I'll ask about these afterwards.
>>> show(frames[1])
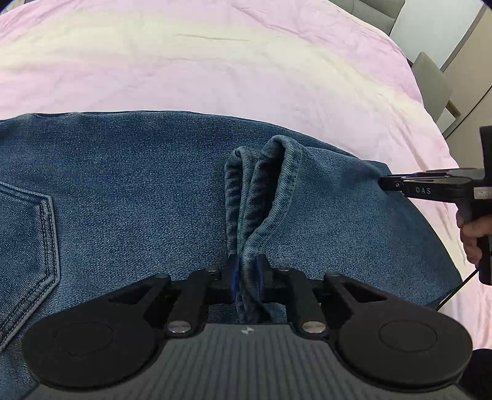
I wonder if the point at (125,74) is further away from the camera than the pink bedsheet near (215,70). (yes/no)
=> no
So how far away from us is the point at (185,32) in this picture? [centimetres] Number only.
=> 34.5
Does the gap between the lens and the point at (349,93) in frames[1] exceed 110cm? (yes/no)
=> no
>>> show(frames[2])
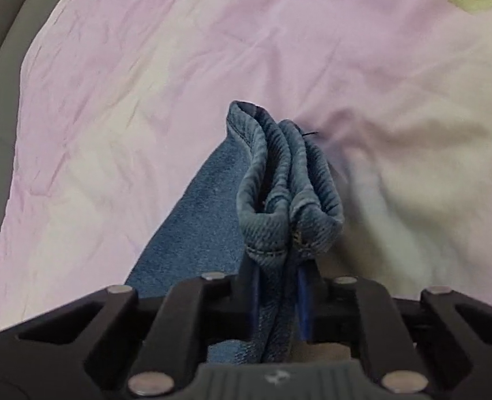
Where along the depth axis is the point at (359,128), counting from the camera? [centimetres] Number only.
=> 24.5
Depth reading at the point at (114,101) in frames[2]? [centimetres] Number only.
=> 61.8
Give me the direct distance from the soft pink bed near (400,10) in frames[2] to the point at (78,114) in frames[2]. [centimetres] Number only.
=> 64.3
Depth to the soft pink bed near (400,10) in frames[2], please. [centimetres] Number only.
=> 23.4
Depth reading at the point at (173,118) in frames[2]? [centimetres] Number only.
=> 43.5
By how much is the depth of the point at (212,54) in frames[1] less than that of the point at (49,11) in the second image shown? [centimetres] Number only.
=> 67.9
